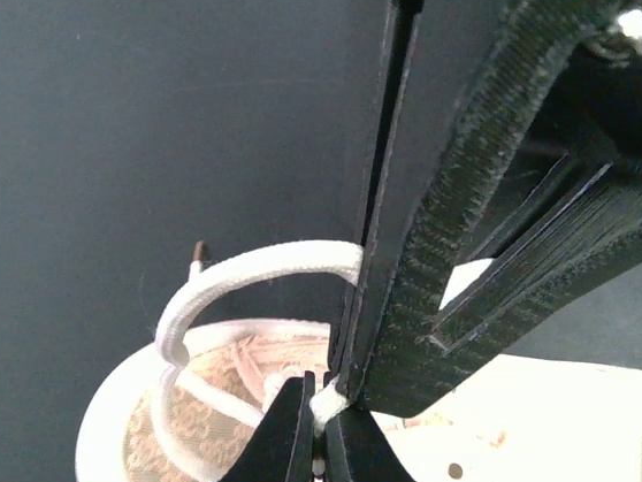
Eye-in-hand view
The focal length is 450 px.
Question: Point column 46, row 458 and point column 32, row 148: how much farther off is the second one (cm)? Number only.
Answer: 10.0

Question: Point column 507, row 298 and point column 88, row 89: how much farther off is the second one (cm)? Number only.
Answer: 26.1

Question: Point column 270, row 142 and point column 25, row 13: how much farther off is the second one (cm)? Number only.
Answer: 12.5

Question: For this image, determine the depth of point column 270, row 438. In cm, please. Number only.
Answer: 6.5

